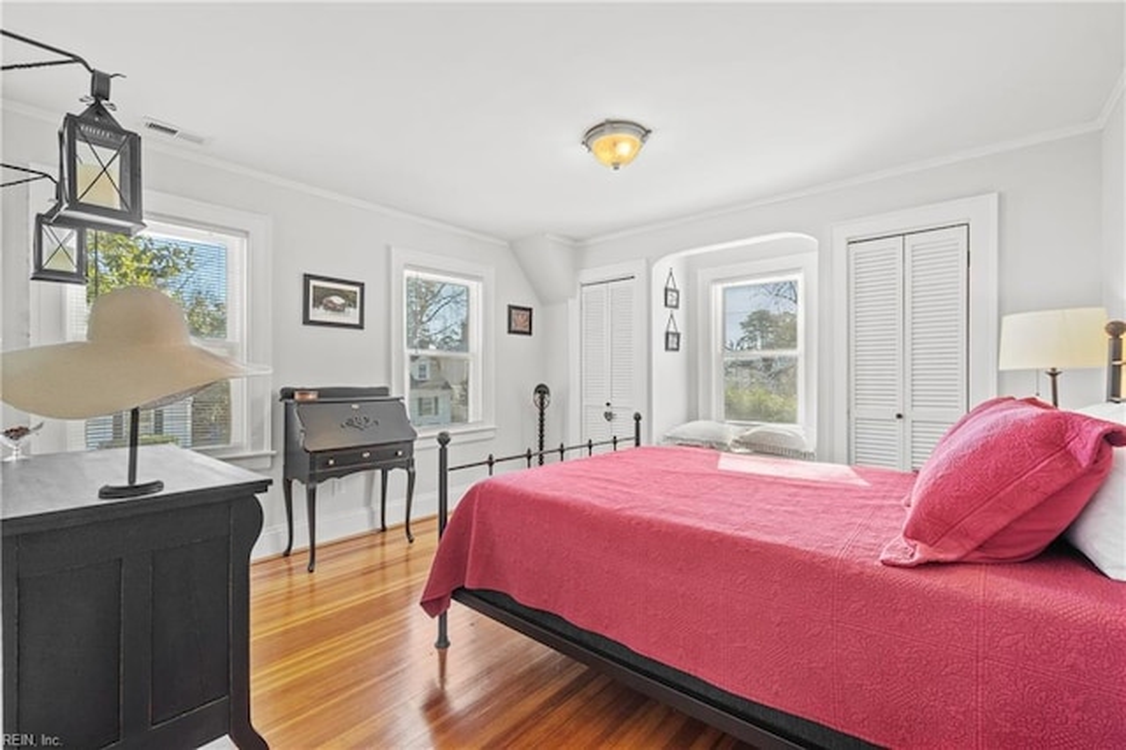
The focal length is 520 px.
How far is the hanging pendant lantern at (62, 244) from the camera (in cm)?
213.7
